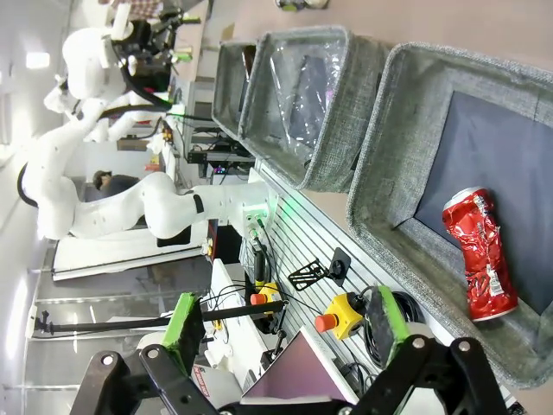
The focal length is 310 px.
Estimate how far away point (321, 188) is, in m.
0.41
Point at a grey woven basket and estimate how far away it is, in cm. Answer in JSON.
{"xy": [380, 156], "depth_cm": 34.1}
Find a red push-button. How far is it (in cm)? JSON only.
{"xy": [324, 322], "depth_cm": 63.7}
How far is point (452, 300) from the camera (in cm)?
27.1
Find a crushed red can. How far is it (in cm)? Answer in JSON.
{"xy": [480, 258], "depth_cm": 24.7}
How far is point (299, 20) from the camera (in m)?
0.57
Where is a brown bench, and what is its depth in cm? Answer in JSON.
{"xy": [450, 22], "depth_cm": 28.7}
